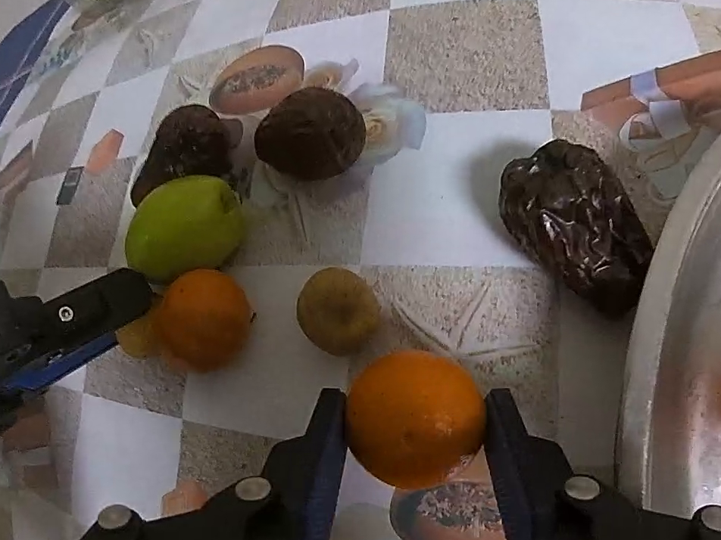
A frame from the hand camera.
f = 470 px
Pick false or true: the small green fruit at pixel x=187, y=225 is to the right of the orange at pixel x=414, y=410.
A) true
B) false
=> B
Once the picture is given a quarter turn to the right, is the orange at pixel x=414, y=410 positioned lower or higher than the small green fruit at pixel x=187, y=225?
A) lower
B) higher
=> A
